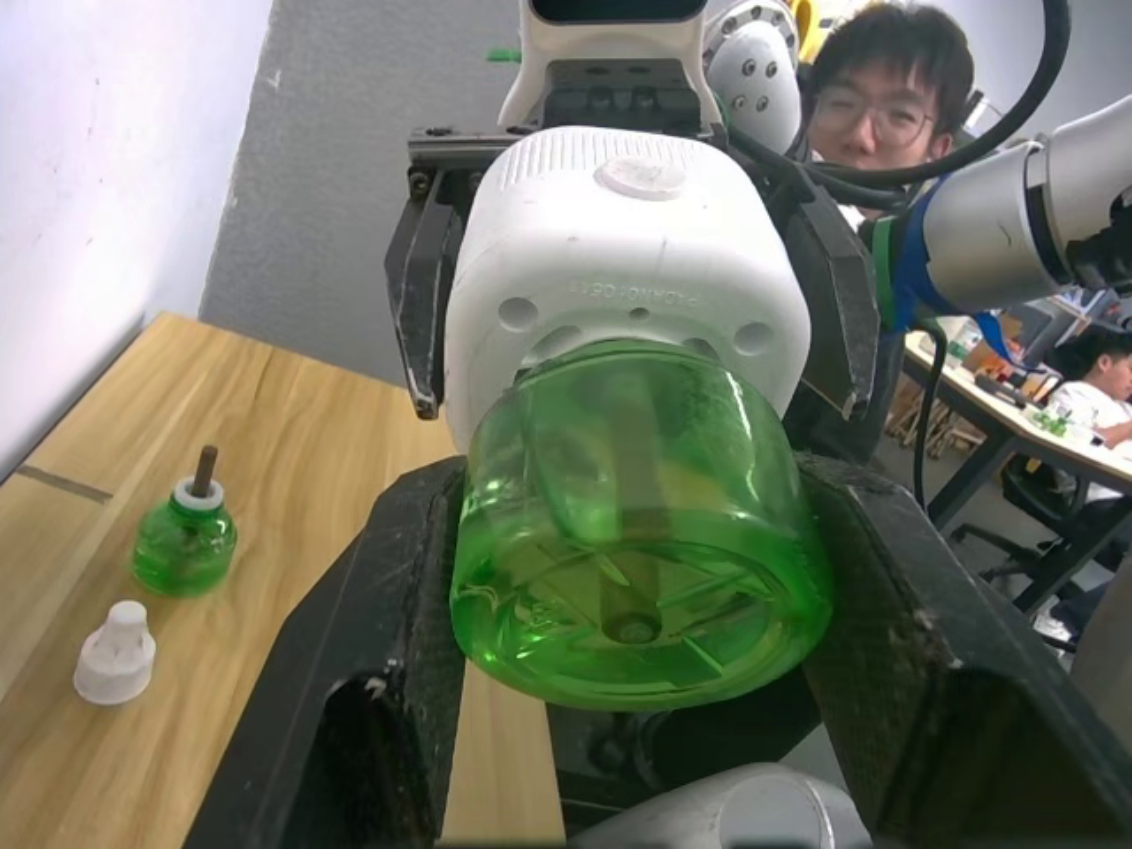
[request] how far away is the tiny white screw cap from the camera in this shot
1. 192 millimeters
2. 277 millimeters
3. 399 millimeters
4. 575 millimeters
[reply] 2.
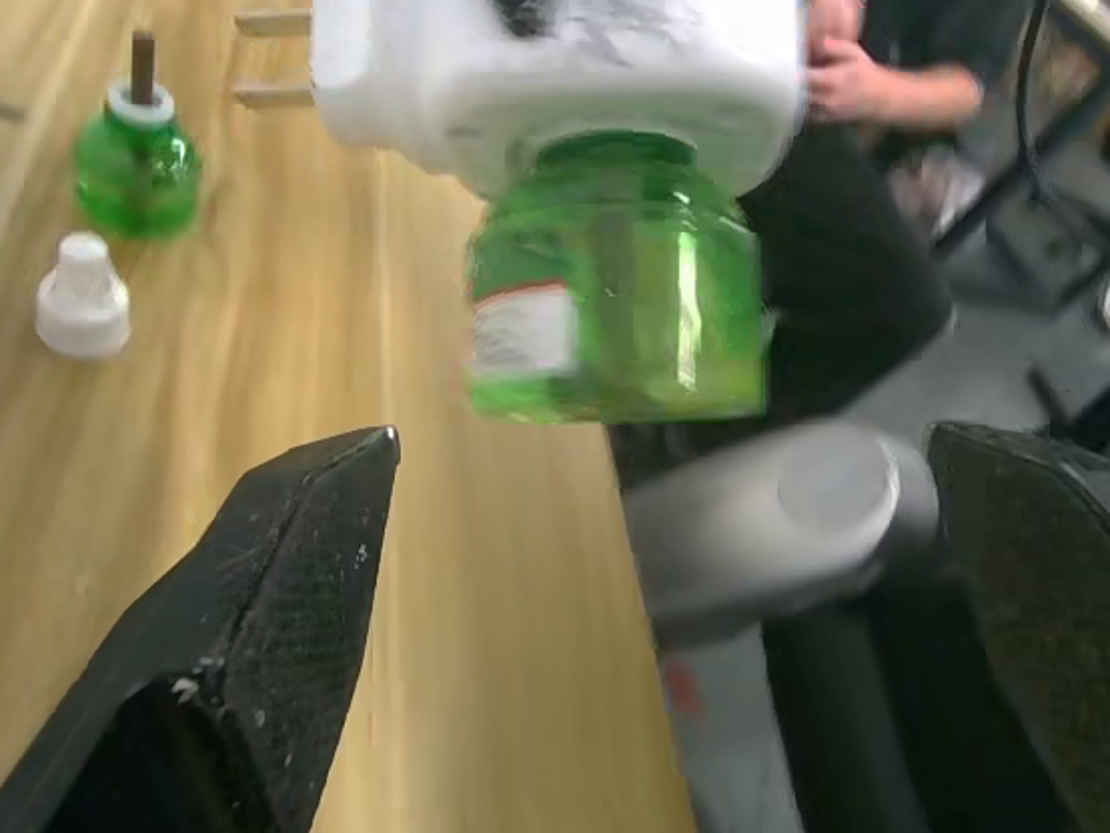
[request] how far away is the small white cap from the camera in this shot
1. 778 millimeters
2. 263 millimeters
3. 452 millimeters
4. 153 millimeters
[reply] 2.
